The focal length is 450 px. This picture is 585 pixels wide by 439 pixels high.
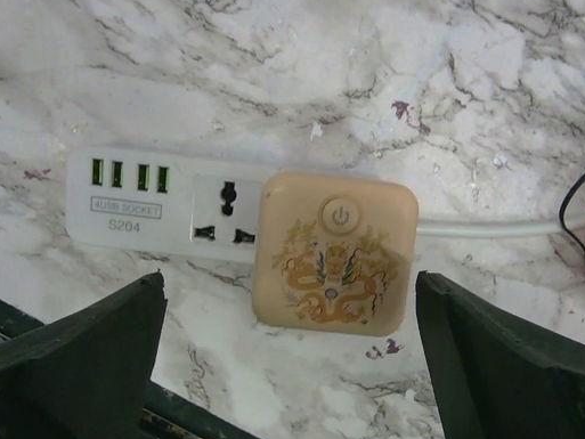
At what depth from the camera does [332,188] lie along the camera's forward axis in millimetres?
157

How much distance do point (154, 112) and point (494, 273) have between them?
209 millimetres

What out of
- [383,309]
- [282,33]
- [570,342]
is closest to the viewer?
[570,342]

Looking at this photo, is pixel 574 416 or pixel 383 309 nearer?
pixel 574 416

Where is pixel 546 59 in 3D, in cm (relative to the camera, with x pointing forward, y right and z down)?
(23.1, 13.5, -8.5)

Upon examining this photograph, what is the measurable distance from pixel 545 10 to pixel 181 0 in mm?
188

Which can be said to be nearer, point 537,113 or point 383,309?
point 383,309

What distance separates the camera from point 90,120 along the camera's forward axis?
0.241 metres

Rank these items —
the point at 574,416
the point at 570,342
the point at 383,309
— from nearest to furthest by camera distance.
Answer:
the point at 574,416
the point at 570,342
the point at 383,309

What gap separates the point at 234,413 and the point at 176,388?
0.126ft

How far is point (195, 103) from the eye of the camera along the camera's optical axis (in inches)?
9.40

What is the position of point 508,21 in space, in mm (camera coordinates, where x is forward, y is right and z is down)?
(228, 112, -103)

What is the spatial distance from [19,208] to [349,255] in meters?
0.194

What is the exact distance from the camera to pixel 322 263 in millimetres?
162

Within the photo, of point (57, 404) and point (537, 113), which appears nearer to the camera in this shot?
point (57, 404)

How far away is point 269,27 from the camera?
231 mm

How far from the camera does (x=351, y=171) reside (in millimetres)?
243

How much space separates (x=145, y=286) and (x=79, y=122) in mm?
149

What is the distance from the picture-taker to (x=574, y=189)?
22.4 centimetres

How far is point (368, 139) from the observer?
24.0 centimetres

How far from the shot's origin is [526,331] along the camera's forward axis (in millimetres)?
89

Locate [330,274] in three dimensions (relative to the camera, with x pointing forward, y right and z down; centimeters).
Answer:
(16.3, 1.4, 2.0)

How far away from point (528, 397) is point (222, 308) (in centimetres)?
20.4
